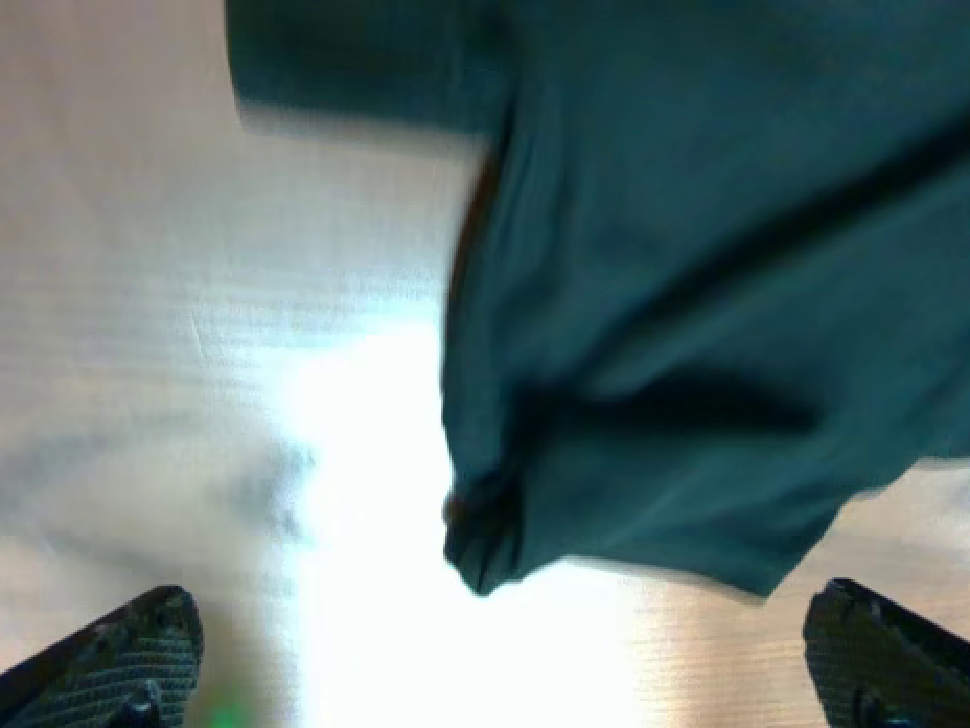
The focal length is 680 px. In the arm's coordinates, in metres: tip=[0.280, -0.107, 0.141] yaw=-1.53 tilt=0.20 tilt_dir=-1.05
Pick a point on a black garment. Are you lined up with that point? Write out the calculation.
Black garment: pixel (814, 283)
Spot straight below the gripper: (426, 320)
Offset right in the picture ≈ 0.142 m
Offset up in the picture ≈ 0.010 m
Picture right, in the arm's axes = (cos(yaw), sin(yaw)) = (cos(-1.53), sin(-1.53)) = (0.041, -0.999)
Picture up, in the arm's axes = (-sin(yaw), cos(yaw)) = (0.999, 0.041)
Move = offset right · picture right + offset up · picture up = 0.142 · (0.041, -0.999) + 0.010 · (0.999, 0.041) = (0.016, -0.141) m
Goal = tip + move = (0.280, -0.107) + (0.016, -0.141) = (0.296, -0.248) m
Length of the move = √(0.016² + (-0.141)²) = 0.142 m
Lined up (within 0.02 m)? 0.142 ≥ 0.02, so no
